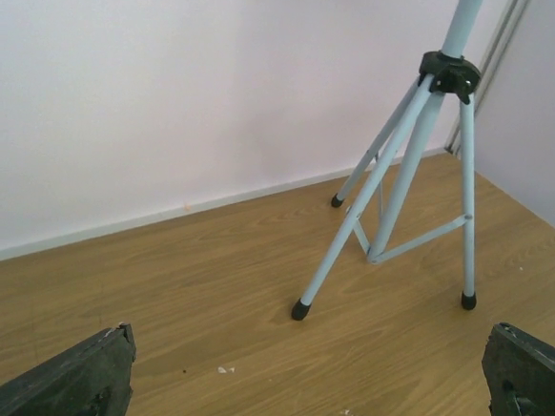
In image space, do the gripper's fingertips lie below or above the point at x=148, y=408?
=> The gripper's fingertips appear above the point at x=148, y=408 in the frame.
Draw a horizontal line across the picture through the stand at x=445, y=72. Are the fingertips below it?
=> Yes.
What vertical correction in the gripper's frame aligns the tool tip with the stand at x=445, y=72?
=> Move the gripper 4.3 cm up.
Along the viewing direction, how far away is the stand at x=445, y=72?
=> Approximately 33.6 cm.
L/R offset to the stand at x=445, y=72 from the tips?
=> Something like 12.7 cm right.
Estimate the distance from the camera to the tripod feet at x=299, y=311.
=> Estimated at 45.6 cm.
